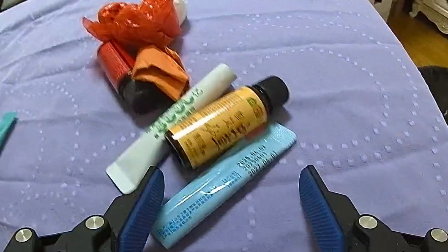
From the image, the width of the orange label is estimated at 2.4 cm.
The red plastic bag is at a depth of 17.2 cm.
